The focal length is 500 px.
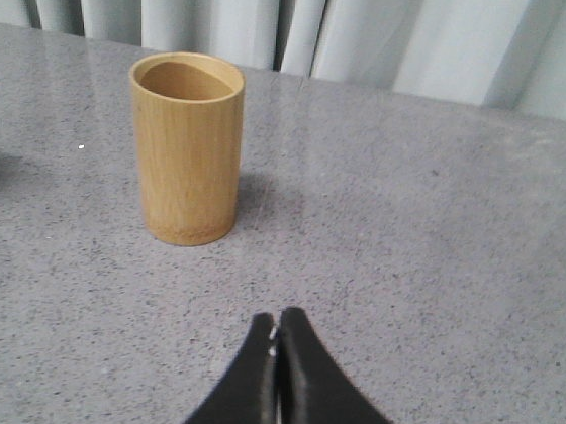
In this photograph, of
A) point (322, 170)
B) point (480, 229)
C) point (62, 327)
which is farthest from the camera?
point (322, 170)

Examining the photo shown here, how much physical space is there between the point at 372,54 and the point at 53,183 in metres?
0.445

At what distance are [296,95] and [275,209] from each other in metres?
0.239

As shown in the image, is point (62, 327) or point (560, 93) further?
point (560, 93)

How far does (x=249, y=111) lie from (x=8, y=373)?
0.386 m

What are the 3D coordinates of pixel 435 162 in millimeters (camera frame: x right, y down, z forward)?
(168, -55, 554)

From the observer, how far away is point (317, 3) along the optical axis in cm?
63.1

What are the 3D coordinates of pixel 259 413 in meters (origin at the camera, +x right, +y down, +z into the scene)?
(-0.003, 0.029, 0.073)

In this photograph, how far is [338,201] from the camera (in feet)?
1.561

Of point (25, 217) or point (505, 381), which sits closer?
point (505, 381)

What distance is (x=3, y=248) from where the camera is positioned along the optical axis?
1.234ft

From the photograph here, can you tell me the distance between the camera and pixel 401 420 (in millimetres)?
307

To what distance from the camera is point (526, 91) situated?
697 millimetres

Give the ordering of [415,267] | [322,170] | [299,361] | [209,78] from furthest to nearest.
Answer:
[322,170] → [415,267] → [209,78] → [299,361]

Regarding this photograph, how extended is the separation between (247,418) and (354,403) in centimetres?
1.6

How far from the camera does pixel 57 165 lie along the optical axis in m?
0.465

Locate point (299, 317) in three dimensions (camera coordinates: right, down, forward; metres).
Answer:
(0.004, 0.023, 0.108)

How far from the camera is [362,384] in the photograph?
0.324 metres

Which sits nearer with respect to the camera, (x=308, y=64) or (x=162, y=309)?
(x=162, y=309)

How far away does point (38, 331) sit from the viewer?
32.4cm

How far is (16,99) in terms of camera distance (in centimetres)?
54.9

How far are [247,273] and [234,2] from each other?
41.8cm

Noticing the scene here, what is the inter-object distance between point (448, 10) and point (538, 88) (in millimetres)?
170
